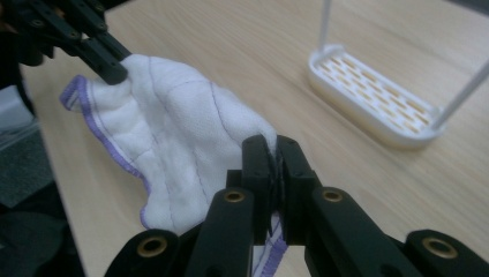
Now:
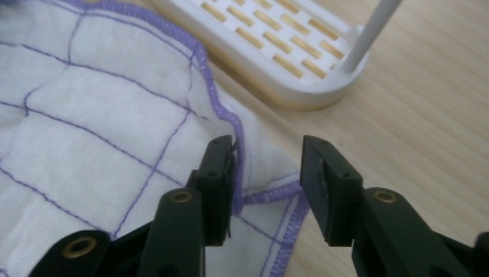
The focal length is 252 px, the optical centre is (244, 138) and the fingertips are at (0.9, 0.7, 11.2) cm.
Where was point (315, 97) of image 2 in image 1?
[413, 141]
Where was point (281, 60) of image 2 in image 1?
[390, 120]
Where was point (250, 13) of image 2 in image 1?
[370, 94]
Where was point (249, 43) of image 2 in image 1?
[371, 108]
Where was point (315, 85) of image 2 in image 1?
[413, 135]
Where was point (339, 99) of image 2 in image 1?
[426, 146]
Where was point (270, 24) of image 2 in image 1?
[382, 101]
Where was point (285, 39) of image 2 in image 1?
[391, 110]
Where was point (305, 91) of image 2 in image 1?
[407, 137]
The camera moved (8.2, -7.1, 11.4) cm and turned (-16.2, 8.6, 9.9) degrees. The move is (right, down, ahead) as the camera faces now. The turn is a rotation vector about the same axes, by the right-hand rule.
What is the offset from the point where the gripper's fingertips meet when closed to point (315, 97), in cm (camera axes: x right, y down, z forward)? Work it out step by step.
In image 1: (413, 141)
Lens distortion: small
With the camera's turn undone = (413, 141) rotated by (16.2, -8.6, -9.9) degrees = (362, 46)
Shift in y = 46 - 97 = -51 px
Pixels from centre = 46 - 138 = -92 px
Depth = (focal length * move down - pixels from centre * move ahead) / shift = (252 * (-7.1) - (-92) * 11.4) / (-51) = (-1789.2 - (-1048.8)) / (-51) = -740.4 / (-51) = 14.5 cm
Right of the camera = (x - centre x) * depth / focal length = (315 - 244) * 14.5 / 252 = 4.1 cm
Down from the camera = (y - centre y) * depth / focal length = (97 - 138) * 14.5 / 252 = -2.4 cm
Offset = (right, down, depth) - fingertips = (4.1, -2.4, 14.5) - (0.9, 0.7, 11.2) = (3.2, -3.1, 3.3) cm
Between the fingers? no
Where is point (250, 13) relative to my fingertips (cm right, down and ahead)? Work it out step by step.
In image 1: (370, 94)
Lens distortion: small
With the camera's turn undone = (370, 94) rotated by (16.2, -8.6, -9.9) degrees = (320, 1)
Shift in x = 320 - 250 = 70 px
Pixels from centre = 320 - 244 = 76 px
Depth = (focal length * move right - pixels from centre * move ahead) / shift = (252 * 8.2 - 76 * 11.4) / 70 = (2066.4 - 866.4) / 70 = 1200 / 70 = 17.1 cm
Right of the camera: about 0.5 cm
Down from the camera: about -8.6 cm
Offset = (right, down, depth) - fingertips = (0.5, -8.6, 17.1) - (0.9, 0.7, 11.2) = (-0.4, -9.3, 5.9) cm
Between the fingers? no
